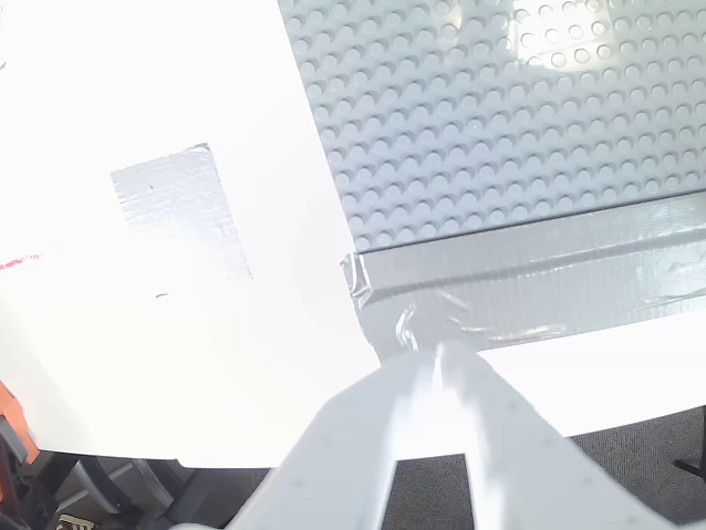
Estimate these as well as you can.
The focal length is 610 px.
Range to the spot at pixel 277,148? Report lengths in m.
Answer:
about 0.208 m
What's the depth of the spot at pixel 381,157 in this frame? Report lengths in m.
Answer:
about 0.201 m
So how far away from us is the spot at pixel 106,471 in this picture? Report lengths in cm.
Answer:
about 45.9 cm
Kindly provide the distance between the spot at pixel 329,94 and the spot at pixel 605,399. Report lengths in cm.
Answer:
about 16.1 cm
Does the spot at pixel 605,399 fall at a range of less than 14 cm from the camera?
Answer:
no
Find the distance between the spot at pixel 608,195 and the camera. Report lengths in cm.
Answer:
about 18.8 cm
